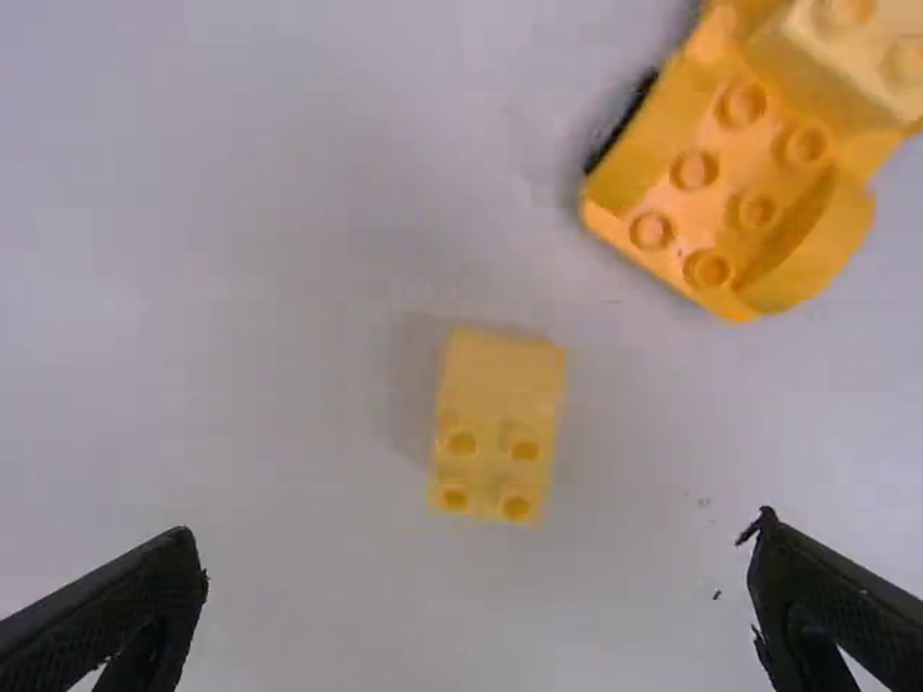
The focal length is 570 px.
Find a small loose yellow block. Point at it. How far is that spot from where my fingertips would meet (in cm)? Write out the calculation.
Where the fingertips would meet: at (476, 555), depth ≈ 9.5 cm
Small loose yellow block: at (498, 424), depth ≈ 15.1 cm
Ahead = object depth − fingertip depth = 15.1 − 9.5 = 5.6 cm
Right of the fingertips ≈ 0.6 cm
Down from the fingertips ≈ -1.5 cm
Total distance = √(ahead² + right² + down²) = √(5.6² + 0.6² + (-1.5)²) = 5.8 cm
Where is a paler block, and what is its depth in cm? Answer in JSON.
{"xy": [851, 49], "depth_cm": 10.9}
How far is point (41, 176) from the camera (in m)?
0.163
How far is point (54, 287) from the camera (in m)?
0.172
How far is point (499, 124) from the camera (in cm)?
15.3
